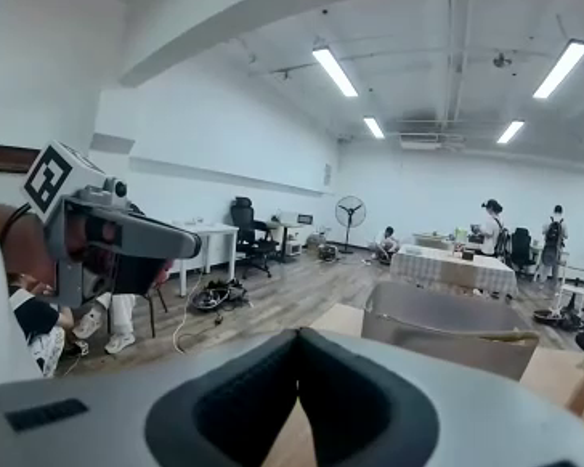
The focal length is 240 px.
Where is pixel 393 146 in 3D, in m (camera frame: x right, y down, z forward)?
(2.594, -2.181, 5.638)

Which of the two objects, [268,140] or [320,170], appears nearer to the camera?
[268,140]

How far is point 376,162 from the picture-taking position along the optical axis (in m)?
5.865

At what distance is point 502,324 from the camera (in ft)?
1.594

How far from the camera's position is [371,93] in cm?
390.7

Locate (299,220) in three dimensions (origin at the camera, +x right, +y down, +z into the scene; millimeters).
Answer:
(128, -229, 4340)

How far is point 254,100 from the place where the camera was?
3440 mm

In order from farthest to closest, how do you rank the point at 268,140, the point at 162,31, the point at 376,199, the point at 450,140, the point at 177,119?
1. the point at 376,199
2. the point at 450,140
3. the point at 268,140
4. the point at 177,119
5. the point at 162,31

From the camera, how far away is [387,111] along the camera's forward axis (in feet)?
15.118

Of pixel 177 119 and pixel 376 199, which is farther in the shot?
pixel 376 199

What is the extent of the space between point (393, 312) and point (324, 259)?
14.448 feet

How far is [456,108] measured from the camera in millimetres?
3784

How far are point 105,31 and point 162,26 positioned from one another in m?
1.069

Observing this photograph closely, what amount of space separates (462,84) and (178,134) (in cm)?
432.5

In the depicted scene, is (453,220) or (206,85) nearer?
(206,85)

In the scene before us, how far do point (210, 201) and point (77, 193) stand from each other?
10.589 feet

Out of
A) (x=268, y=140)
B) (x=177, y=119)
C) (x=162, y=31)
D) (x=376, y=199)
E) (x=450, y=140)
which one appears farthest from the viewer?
(x=376, y=199)

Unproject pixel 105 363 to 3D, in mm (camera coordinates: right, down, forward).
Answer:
(-1263, 904, 1331)

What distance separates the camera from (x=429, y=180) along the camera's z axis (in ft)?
17.310

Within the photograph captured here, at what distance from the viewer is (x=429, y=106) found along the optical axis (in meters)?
4.031

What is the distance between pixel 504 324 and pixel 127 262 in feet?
2.565

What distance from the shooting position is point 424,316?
617 millimetres

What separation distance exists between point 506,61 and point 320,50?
195.2 centimetres
